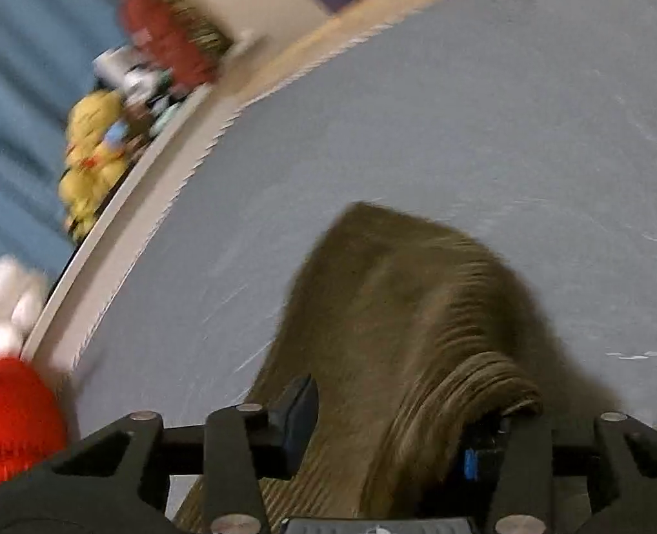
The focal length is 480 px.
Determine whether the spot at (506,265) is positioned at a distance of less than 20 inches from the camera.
Yep.
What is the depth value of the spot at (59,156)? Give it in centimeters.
149.9 centimeters.
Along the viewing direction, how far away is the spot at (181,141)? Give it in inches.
44.9 inches.
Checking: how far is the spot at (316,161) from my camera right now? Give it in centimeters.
50.5 centimeters.
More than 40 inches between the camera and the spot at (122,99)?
Yep.
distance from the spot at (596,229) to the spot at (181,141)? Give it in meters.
1.113 meters.
